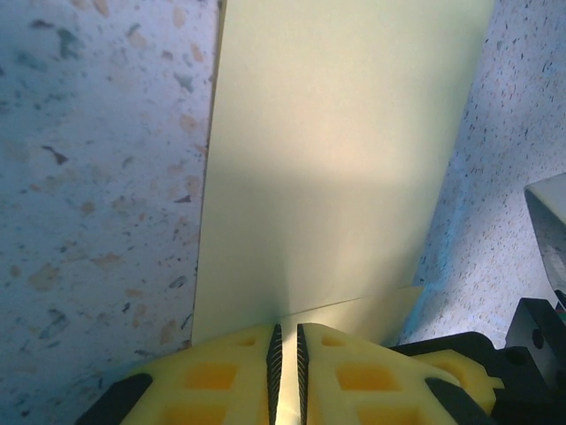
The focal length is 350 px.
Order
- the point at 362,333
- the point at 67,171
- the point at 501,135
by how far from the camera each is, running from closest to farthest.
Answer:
the point at 67,171
the point at 362,333
the point at 501,135

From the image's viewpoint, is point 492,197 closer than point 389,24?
No

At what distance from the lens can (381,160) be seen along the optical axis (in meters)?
0.102

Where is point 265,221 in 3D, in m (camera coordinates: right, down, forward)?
(-0.004, 0.002, 0.080)

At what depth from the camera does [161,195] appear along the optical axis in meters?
0.061

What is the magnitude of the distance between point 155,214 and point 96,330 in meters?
0.023

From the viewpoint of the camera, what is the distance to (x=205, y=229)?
2.74 inches

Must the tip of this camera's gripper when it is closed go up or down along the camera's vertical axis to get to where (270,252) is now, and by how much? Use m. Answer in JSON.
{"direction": "up", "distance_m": 0.024}

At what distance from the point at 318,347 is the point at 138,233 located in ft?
0.143

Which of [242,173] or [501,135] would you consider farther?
[501,135]

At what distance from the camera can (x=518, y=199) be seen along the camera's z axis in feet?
0.689

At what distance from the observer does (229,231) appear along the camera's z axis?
0.241 ft

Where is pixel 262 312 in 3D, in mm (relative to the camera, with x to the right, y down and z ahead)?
(-5, 26, 88)

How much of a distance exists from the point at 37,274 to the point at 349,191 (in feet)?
0.241

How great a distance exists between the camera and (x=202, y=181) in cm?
6.6

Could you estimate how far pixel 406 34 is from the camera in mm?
92

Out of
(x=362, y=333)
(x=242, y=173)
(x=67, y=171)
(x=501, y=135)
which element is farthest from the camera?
(x=501, y=135)

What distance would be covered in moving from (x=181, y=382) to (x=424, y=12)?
10.9 centimetres

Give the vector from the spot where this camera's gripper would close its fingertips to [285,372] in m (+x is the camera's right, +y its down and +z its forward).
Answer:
(-0.001, 0.014, 0.010)

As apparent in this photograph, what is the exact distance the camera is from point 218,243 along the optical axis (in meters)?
0.073

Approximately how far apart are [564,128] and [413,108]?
0.197m

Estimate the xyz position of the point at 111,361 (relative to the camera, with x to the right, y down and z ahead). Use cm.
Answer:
(-3.2, 2.8, 6.4)

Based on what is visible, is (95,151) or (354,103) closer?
(95,151)

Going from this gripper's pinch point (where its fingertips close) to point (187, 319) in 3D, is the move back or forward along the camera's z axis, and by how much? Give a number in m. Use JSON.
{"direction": "back", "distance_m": 0.020}

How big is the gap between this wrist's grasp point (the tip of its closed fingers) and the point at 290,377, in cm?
2.1

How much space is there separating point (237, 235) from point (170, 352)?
0.094 ft

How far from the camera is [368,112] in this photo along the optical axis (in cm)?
9.1
